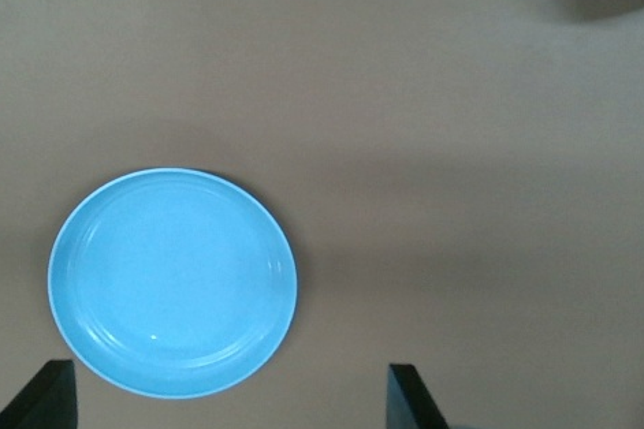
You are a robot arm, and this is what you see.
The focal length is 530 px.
Q: Set the gripper width for the blue plate @ (x=172, y=267): how wide is it? Answer in a sentence.
A: The breadth of the blue plate @ (x=172, y=267) is about 19.9 centimetres.
Q: How far off is the blue plate @ (x=172, y=267) from whoever took this picture? Answer in a sentence.
A: From where the picture was taken, the blue plate @ (x=172, y=267) is about 44.0 centimetres away.
